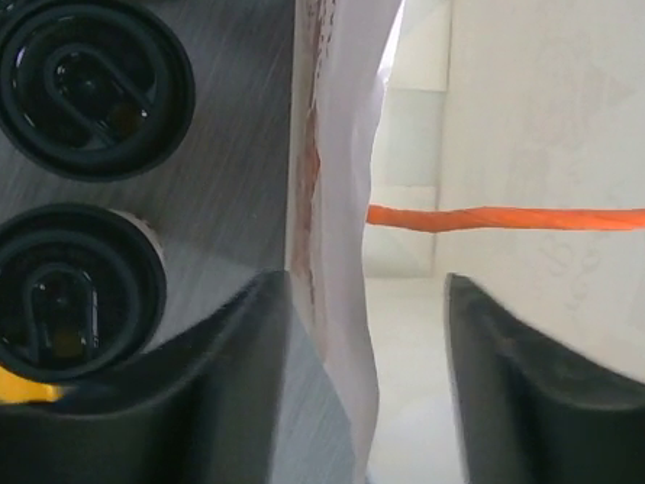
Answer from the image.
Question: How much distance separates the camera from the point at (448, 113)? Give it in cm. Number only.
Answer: 40.9

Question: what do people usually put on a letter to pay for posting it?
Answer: a postage stamp

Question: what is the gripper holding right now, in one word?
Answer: nothing

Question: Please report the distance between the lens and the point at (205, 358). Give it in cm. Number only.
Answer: 9.0

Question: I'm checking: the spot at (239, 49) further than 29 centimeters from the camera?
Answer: yes

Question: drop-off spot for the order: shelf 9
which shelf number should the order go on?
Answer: it should go on shelf 9.

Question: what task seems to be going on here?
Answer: it looks like a paper bag is being handled, maybe to pack the lidded cups.

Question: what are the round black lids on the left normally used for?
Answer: they cover drinks to help stop them spilling.

